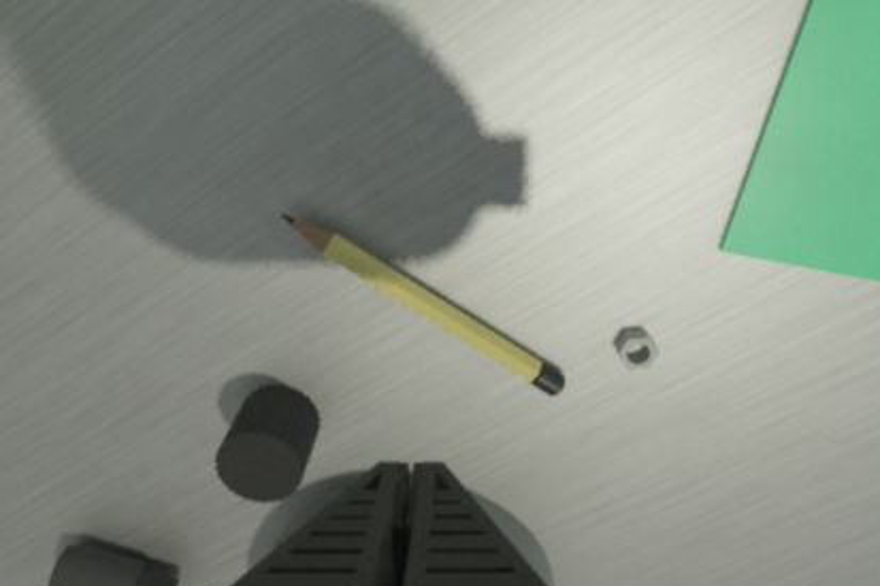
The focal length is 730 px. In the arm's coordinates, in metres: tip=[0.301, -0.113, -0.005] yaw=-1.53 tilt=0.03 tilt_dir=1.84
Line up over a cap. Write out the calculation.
Cap: at (269, 444)
Spot straight below the gripper: (443, 281)
Offset right in the picture ≈ -0.046 m
Offset up in the picture ≈ -0.037 m
Picture right, in the arm's axes = (cos(yaw), sin(yaw)) = (cos(-1.53), sin(-1.53)) = (0.041, -0.999)
Picture up, in the arm's axes = (-sin(yaw), cos(yaw)) = (0.999, 0.041)
Move = offset right * picture right + offset up * picture up = -0.046 * (0.041, -0.999) + (-0.037) * (0.999, 0.041) = (-0.039, 0.044) m
Target = tip + move = (0.301, -0.113) + (-0.039, 0.044) = (0.262, -0.069) m
Length of the move = sqrt((-0.039)^2 + 0.044^2) = 0.059 m
Lined up already (within 0.02 m)? 0.059 >= 0.02, so no
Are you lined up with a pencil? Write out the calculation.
Pencil: at (431, 307)
Spot straight below the gripper: (443, 281)
Offset right in the picture ≈ -0.002 m
Offset up in the picture ≈ -0.005 m
Picture right, in the arm's axes = (cos(yaw), sin(yaw)) = (cos(-1.53), sin(-1.53)) = (0.041, -0.999)
Picture up, in the arm's axes = (-sin(yaw), cos(yaw)) = (0.999, 0.041)
Move = offset right * picture right + offset up * picture up = -0.002 * (0.041, -0.999) + (-0.005) * (0.999, 0.041) = (-0.005, 0.002) m
Target = tip + move = (0.301, -0.113) + (-0.005, 0.002) = (0.296, -0.111) m
Length of the move = sqrt((-0.005)^2 + 0.002^2) = 0.005 m
Lined up (within 0.02 m)? 0.005 < 0.02, so yes
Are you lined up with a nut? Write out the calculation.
Nut: at (642, 356)
Spot straight below the gripper: (443, 281)
Offset right in the picture ≈ 0.055 m
Offset up in the picture ≈ -0.022 m
Picture right, in the arm's axes = (cos(yaw), sin(yaw)) = (cos(-1.53), sin(-1.53)) = (0.041, -0.999)
Picture up, in the arm's axes = (-sin(yaw), cos(yaw)) = (0.999, 0.041)
Move = offset right * picture right + offset up * picture up = 0.055 * (0.041, -0.999) + (-0.022) * (0.999, 0.041) = (-0.020, -0.056) m
Target = tip + move = (0.301, -0.113) + (-0.020, -0.056) = (0.281, -0.169) m
Length of the move = sqrt((-0.020)^2 + (-0.056)^2) = 0.059 m
Lined up (within 0.02 m)? 0.059 >= 0.02, so no
